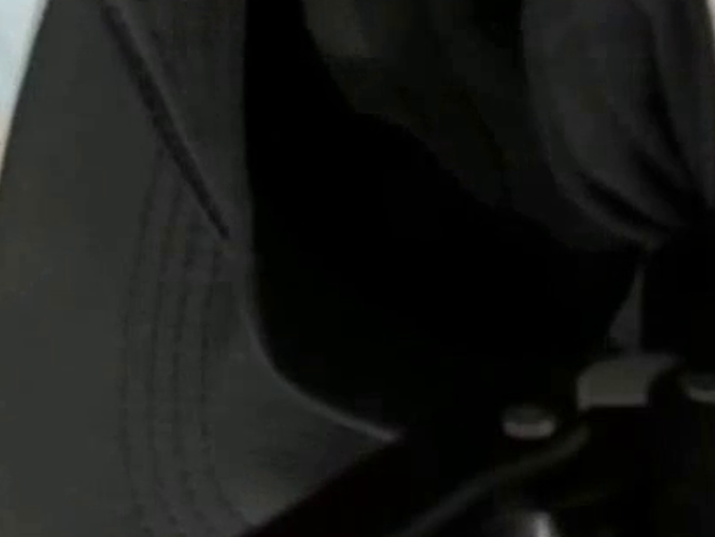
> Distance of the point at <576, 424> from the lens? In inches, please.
I'd say 4.8 in.
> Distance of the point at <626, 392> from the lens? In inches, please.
I'd say 5.1 in.
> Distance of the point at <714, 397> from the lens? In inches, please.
I'd say 4.9 in.
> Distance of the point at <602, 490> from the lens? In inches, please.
I'd say 4.7 in.
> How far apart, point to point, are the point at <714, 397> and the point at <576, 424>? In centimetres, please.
I'd say 1.5 cm.
